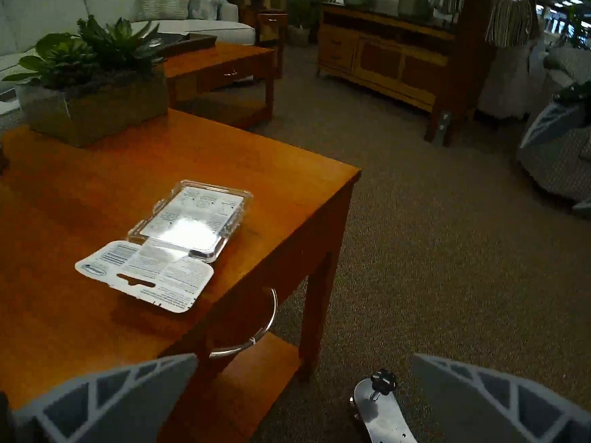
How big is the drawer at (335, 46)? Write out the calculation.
Actual size ≈ 34.0 cm
Edge pixels: (331, 66), (340, 28)
Size in pixels = √((340 - 331)² + (66 - 28)²) = 39 px
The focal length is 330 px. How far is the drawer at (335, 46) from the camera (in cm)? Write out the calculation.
Distance = focal length · actual size / size in pixels = 330 · 34.0 / 39 = 287.7 cm
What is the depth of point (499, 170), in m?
1.989
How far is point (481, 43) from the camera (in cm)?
175.0
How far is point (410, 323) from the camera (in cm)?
106.8
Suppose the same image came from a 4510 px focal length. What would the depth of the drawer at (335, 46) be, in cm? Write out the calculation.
Distance = focal length · actual size / size in pixels = 4510 · 34.0 / 39 = 3931.8 cm
